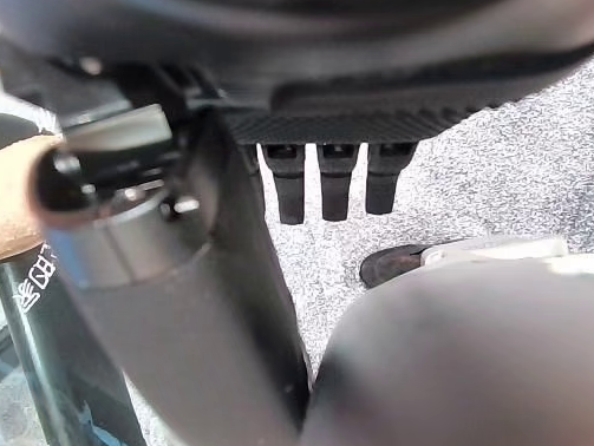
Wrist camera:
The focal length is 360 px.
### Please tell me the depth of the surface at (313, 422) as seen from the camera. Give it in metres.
About 0.084 m

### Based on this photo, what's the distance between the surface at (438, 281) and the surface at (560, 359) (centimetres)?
About 3.0 cm

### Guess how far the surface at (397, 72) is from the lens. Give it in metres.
About 0.057 m

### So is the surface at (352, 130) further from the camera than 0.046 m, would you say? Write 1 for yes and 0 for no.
1

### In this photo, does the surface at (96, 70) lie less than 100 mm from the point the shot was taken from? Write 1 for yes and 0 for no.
1

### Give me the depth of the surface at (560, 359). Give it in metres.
About 0.071 m

